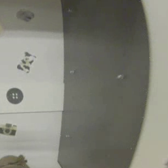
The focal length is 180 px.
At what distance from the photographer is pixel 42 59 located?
1.319ft

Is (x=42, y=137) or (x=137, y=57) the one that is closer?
(x=137, y=57)

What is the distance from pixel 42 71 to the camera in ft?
1.320

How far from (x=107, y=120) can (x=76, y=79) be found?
134mm

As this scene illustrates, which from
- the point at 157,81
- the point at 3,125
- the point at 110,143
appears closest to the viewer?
the point at 157,81

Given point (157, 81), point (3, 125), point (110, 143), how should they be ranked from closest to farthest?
point (157, 81)
point (110, 143)
point (3, 125)

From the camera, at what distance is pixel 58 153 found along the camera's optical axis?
425mm

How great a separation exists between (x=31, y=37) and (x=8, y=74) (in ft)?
0.374

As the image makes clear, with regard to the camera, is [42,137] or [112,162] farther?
[42,137]

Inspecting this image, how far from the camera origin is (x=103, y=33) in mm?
271

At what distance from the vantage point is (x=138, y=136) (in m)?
0.195

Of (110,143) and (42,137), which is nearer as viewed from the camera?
(110,143)

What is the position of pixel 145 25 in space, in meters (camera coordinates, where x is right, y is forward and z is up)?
(0.079, 0.187, 0.080)

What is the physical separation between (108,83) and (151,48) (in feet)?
0.330

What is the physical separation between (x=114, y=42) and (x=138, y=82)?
77mm

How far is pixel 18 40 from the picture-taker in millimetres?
377

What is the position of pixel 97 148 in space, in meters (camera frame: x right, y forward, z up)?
(0.027, 0.274, -0.116)

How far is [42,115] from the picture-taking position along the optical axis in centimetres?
40.5

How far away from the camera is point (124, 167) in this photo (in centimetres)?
20.3

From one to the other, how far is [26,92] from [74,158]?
0.651 ft

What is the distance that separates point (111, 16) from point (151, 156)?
0.213m

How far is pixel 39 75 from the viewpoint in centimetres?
40.0

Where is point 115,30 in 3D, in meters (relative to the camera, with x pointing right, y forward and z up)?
(0.052, 0.241, 0.087)
